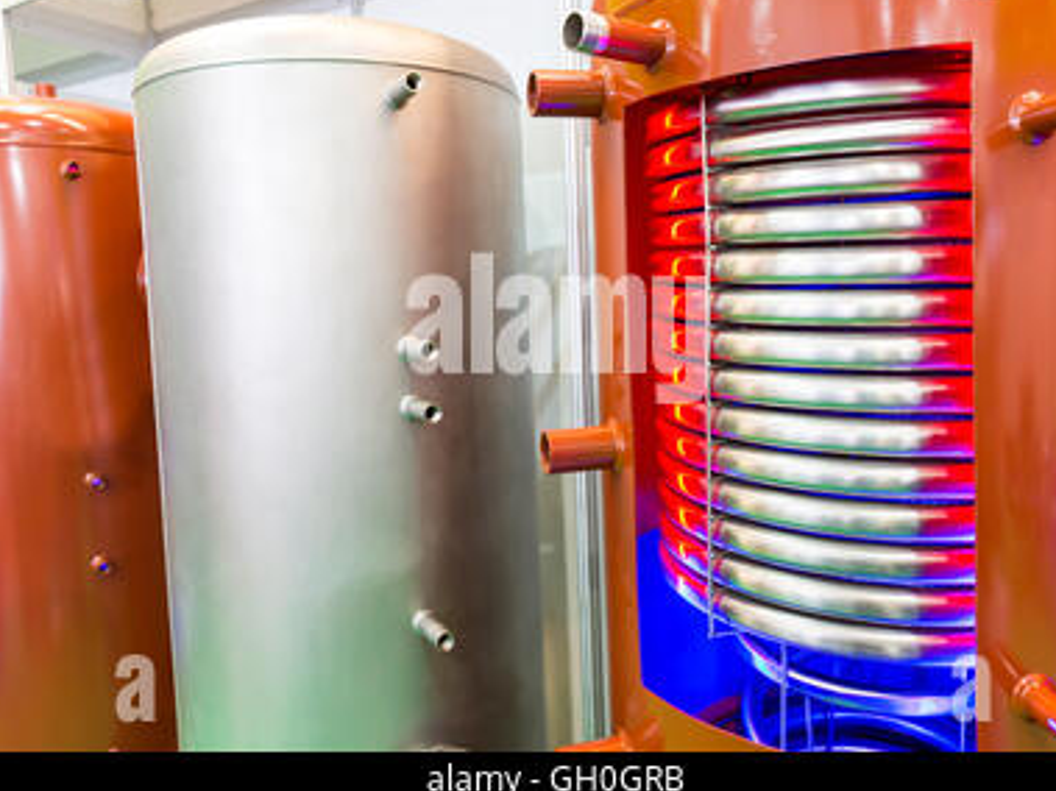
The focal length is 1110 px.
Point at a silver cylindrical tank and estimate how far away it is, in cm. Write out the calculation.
Pixel: (338, 391)
Edges: (305, 18), (371, 747)
Apparent span = √((371 − 305)² + (747 − 18)²) = 732 px
Physical span ≈ 111.4 cm
Distance = focal length × physical span ÷ apparent span = 1110 × 111.4 ÷ 732 = 168.9 cm
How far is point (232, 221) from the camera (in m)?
1.62
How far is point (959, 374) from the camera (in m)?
1.25
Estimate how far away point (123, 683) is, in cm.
233.0
